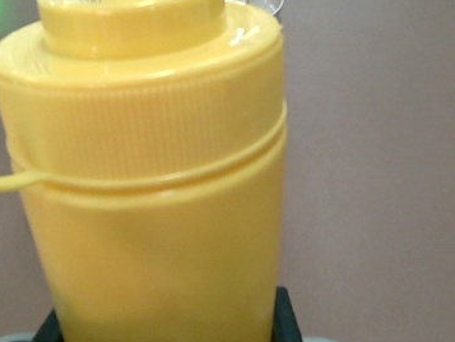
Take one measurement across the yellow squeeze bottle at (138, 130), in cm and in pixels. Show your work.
Physical size ≈ 5.1 cm
Endpoints: (7, 130), (284, 130)
Size in pixels = 284 − 7 = 277 px
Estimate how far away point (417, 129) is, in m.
0.402
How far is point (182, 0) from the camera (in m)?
0.084
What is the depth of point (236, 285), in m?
0.101
